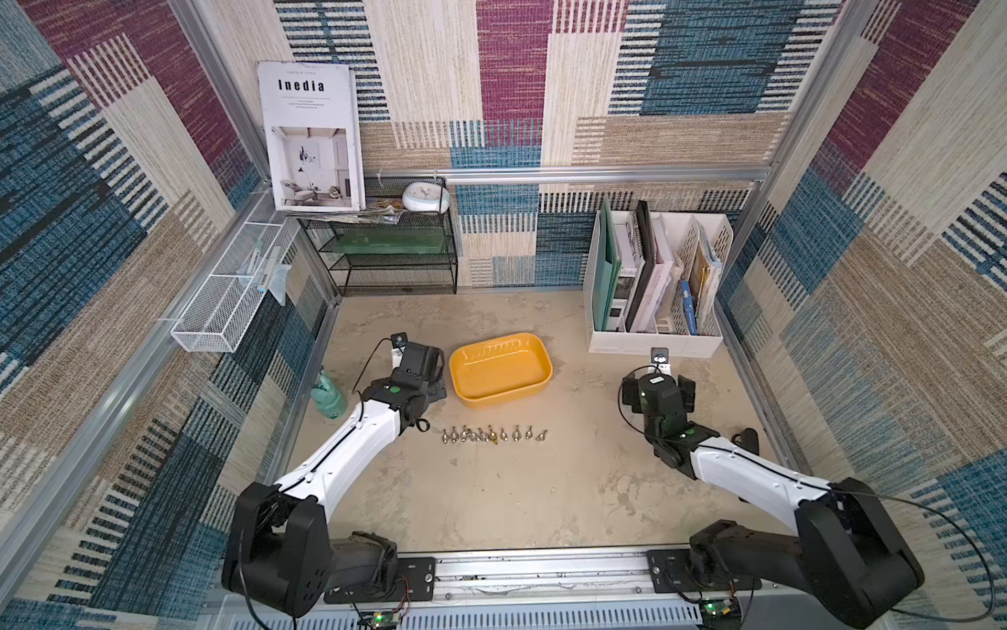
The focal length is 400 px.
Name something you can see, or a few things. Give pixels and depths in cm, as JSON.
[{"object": "black wire shelf rack", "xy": [360, 249], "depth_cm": 93.9}, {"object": "white round clock", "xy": [417, 195], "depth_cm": 91.3}, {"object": "green folder", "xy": [608, 268], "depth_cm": 84.9}, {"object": "green spray bottle", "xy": [331, 403], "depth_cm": 92.9}, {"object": "Inedia white magazine", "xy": [317, 153], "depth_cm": 79.5}, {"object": "blue book", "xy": [688, 303], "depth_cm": 96.8}]
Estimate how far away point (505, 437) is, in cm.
92.0
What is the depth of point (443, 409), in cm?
98.2
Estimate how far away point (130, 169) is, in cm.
60.4
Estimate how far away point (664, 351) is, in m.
0.772
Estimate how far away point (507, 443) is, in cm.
91.9
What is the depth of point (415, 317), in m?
1.168
